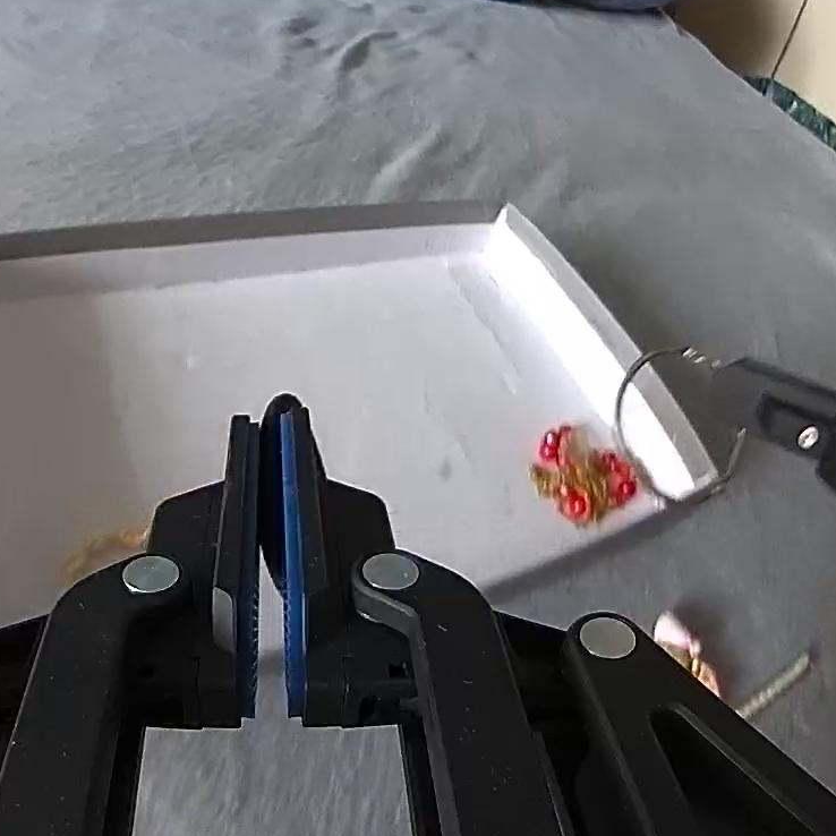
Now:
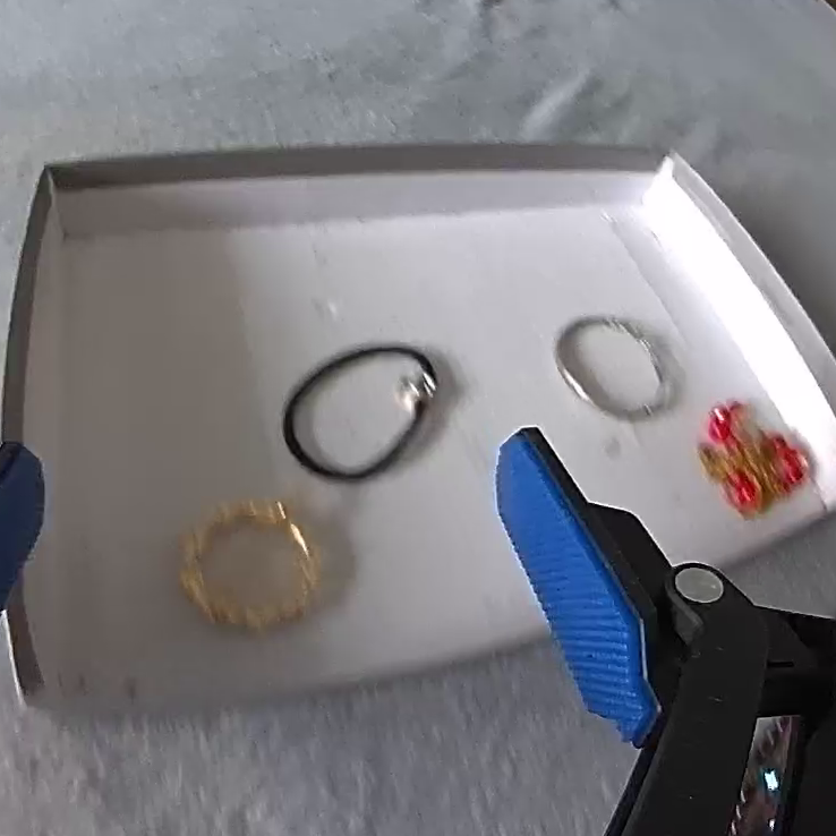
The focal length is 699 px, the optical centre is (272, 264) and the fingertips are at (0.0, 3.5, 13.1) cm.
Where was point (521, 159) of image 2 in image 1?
[363, 219]
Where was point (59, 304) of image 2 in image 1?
out of view
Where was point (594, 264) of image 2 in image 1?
[431, 307]
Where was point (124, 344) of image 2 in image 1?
[7, 398]
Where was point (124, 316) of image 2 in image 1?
[7, 374]
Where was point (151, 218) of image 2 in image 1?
[30, 285]
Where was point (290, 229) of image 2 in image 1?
[152, 291]
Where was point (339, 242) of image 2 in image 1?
[196, 300]
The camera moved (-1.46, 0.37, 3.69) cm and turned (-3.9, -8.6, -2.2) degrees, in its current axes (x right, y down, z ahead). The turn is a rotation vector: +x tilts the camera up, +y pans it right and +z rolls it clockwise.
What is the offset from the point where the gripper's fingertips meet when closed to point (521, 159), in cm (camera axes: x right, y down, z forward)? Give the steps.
Match in image 1: (363, 219)
Lens distortion: too large to triangulate
Depth by eye: about 29.0 cm
Right of the camera: about 10.9 cm
Down from the camera: about -4.6 cm
From the fingertips = (right, down, depth) - fingertips = (10.9, -4.6, 29.0) - (0.0, 3.5, 13.1) = (10.9, -8.1, 15.9) cm
Between the fingers? no
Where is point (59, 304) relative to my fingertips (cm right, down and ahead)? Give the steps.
Match in image 1: out of view, so can't triangulate
Depth by eye: about 23.4 cm
Right of the camera: about -7.4 cm
Down from the camera: about 1.4 cm
From the fingertips = (right, down, depth) - fingertips = (-7.4, 1.4, 23.4) - (0.0, 3.5, 13.1) = (-7.4, -2.1, 10.3) cm
Between the fingers? no
